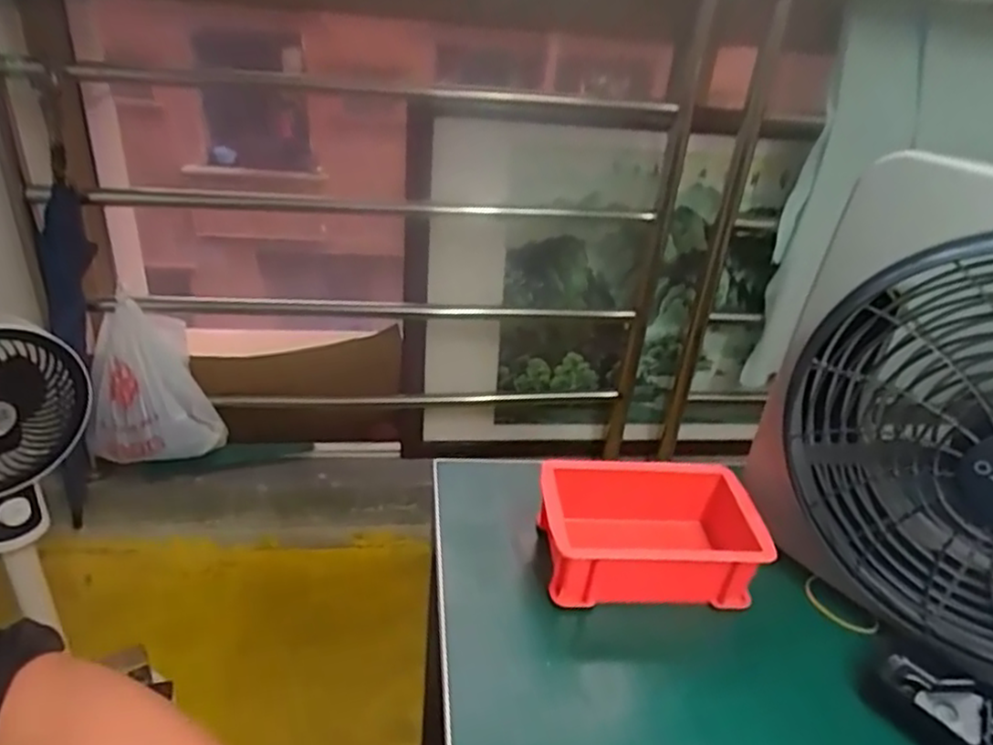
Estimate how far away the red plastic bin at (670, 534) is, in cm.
51.2
